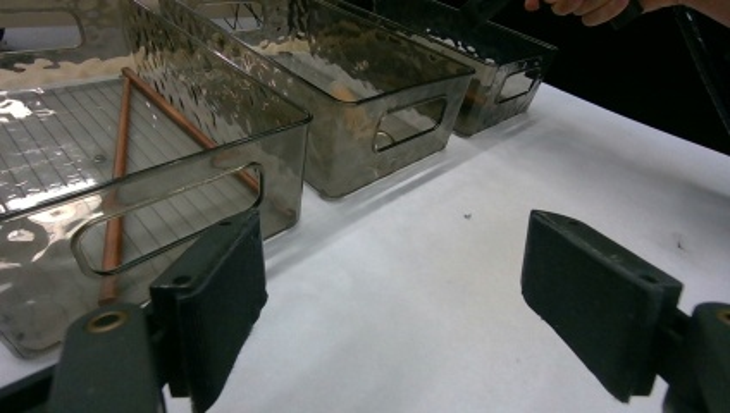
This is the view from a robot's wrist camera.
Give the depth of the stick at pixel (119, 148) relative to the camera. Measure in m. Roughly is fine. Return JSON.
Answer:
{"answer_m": 0.26}
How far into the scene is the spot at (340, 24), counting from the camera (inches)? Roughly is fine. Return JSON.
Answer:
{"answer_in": 16}
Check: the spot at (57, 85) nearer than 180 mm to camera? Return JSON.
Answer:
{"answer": false}
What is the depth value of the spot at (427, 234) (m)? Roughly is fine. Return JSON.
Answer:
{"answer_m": 0.26}
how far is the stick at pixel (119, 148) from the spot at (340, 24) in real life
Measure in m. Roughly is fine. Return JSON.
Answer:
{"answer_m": 0.26}
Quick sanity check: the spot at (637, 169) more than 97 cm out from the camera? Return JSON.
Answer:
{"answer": false}
